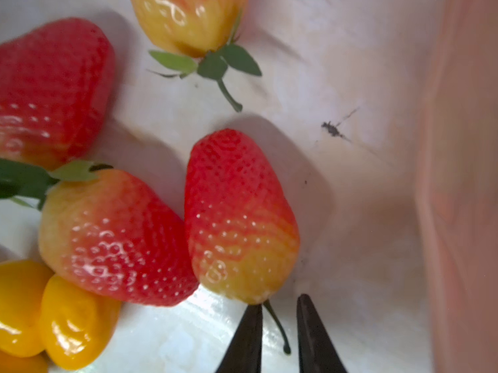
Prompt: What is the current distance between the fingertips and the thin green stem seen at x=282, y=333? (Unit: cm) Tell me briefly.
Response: The thin green stem seen at x=282, y=333 lies roughly 1.7 cm from the fingertips.

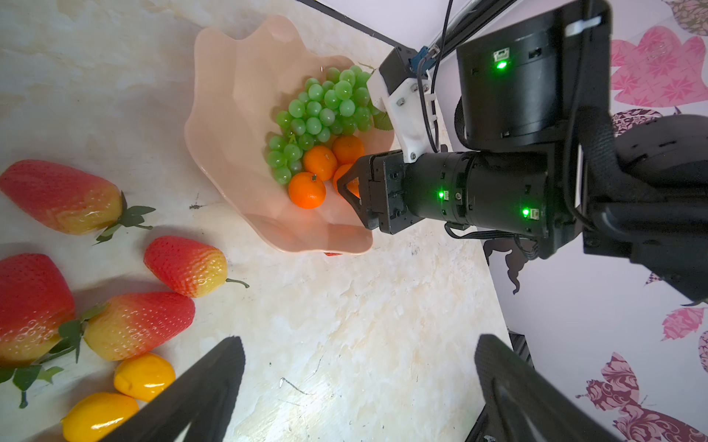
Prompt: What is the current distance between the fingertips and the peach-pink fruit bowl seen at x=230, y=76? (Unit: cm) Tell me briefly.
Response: The peach-pink fruit bowl seen at x=230, y=76 lies roughly 26.9 cm from the fingertips.

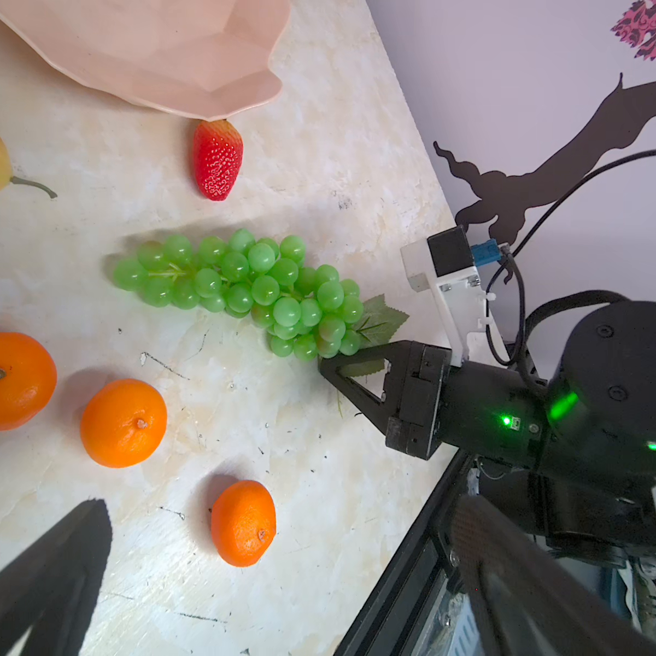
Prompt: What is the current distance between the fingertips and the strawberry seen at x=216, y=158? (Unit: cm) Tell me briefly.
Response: The strawberry seen at x=216, y=158 lies roughly 23.9 cm from the fingertips.

